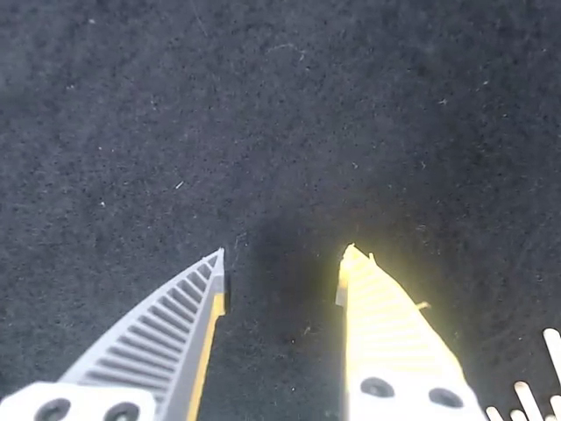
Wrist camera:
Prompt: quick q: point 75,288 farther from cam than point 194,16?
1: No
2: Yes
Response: 2: Yes

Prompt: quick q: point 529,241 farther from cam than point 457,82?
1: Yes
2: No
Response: 1: Yes

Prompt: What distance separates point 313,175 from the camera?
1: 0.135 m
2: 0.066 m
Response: 1: 0.135 m

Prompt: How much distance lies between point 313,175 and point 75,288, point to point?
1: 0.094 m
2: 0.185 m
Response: 1: 0.094 m

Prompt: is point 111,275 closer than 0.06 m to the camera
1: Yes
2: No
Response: 2: No

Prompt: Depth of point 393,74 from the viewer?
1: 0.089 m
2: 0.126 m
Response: 2: 0.126 m

